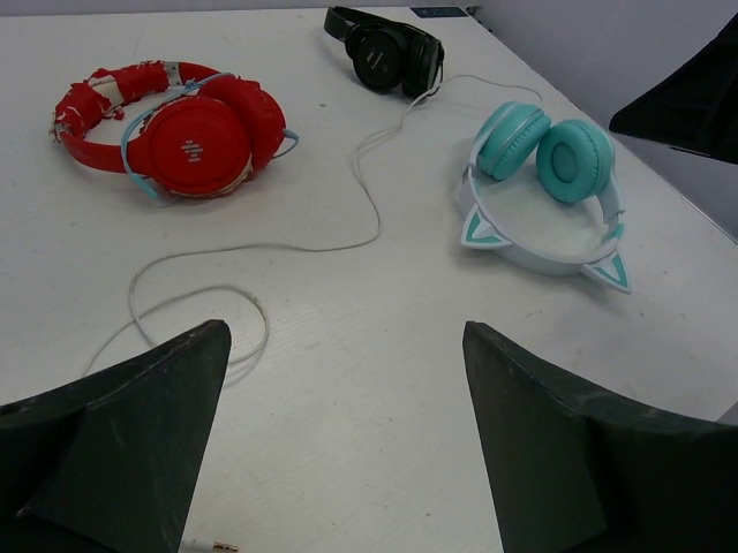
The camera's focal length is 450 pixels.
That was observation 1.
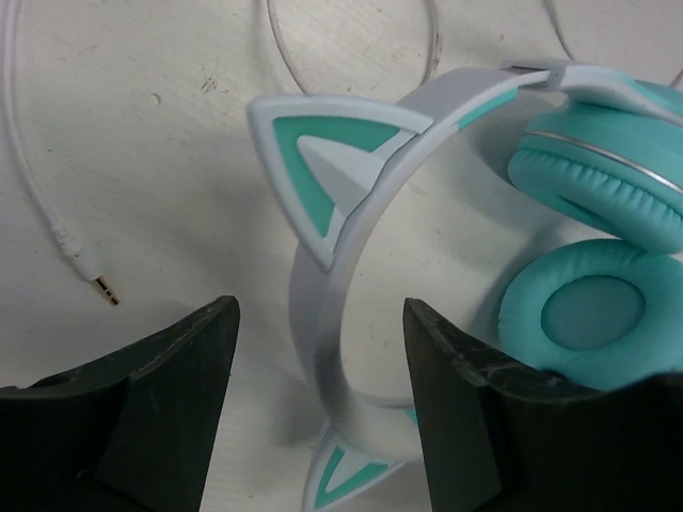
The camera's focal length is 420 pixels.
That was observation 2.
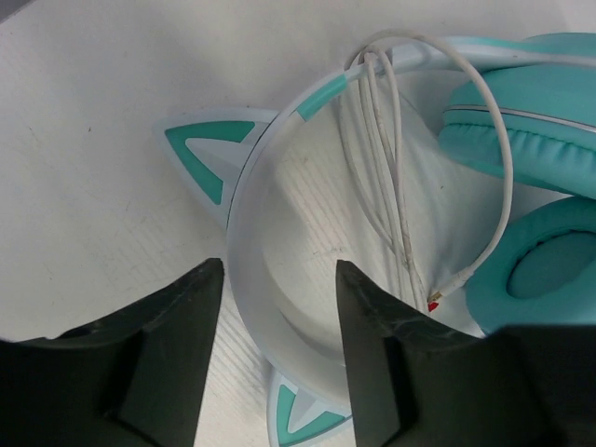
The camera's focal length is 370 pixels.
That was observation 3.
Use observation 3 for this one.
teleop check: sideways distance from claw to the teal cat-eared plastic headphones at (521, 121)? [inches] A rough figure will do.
right by 3
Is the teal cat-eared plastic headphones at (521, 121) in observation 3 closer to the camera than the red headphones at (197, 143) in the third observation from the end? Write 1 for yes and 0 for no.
1
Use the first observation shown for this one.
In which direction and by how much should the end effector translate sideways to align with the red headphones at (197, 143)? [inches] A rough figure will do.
left by 5
